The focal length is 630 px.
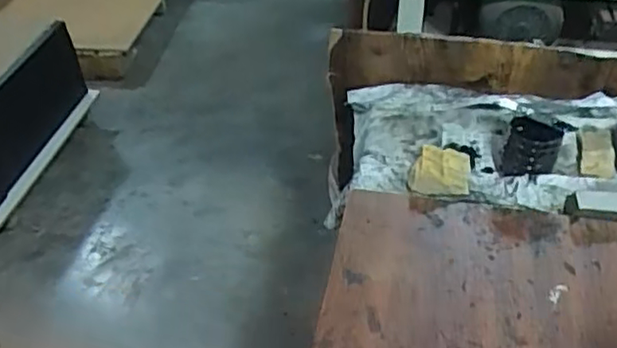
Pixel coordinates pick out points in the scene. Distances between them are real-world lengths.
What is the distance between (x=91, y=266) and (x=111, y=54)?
43.68 inches

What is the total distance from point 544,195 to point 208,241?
1.36 m

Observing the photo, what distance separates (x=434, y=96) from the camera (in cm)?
88.4

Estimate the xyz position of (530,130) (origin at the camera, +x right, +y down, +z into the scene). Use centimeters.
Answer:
(26.7, -5.3, 76.1)

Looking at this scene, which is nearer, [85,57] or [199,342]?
[199,342]

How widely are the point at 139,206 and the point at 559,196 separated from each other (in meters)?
1.60

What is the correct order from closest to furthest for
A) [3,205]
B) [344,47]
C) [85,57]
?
[344,47] < [3,205] < [85,57]

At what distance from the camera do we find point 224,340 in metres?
1.77

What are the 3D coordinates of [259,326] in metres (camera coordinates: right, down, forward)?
(-0.137, 0.425, 1.752)

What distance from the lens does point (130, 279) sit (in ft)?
6.14

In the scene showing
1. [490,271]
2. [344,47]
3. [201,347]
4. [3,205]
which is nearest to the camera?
[490,271]

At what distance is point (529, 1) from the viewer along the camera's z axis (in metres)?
1.13

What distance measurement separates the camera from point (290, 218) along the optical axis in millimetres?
1964

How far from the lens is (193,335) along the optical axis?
1.78 meters

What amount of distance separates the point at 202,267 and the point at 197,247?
0.12 m

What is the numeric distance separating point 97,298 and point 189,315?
30.8cm

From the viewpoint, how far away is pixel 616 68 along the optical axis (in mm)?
813

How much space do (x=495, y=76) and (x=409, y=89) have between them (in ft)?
0.39

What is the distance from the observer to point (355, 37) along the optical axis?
0.89 metres

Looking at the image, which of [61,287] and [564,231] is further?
[61,287]

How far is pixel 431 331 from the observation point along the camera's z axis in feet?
2.00

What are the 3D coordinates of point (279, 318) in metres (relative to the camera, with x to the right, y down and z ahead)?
(-0.079, 0.397, 1.724)

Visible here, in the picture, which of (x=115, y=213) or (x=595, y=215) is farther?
(x=115, y=213)
